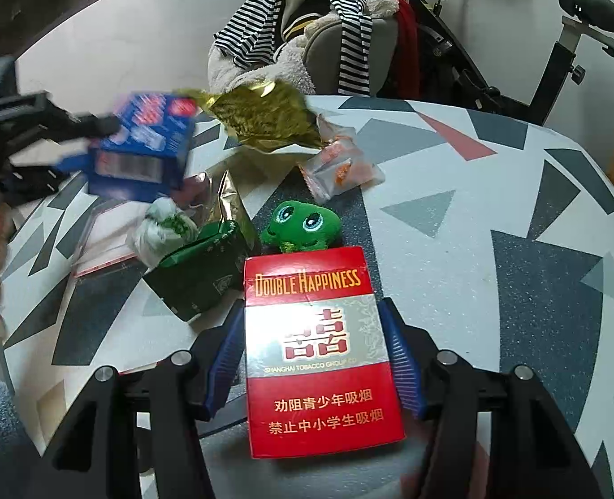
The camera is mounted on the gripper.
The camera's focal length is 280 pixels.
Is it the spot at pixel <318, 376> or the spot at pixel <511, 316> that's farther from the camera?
the spot at pixel <511, 316>
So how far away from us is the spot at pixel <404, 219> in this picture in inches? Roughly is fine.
That's 8 inches.
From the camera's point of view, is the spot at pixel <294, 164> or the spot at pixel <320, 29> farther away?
The spot at pixel <320, 29> lies farther out.
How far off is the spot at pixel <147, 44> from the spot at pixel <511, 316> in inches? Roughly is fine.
I'd say 48 inches.
